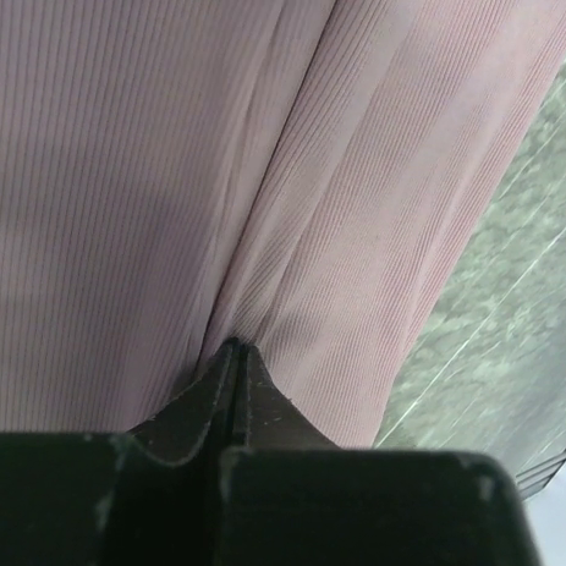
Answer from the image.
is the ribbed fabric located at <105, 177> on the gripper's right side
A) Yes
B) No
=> B) No
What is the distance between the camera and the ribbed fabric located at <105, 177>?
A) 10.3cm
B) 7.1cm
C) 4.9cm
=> A) 10.3cm
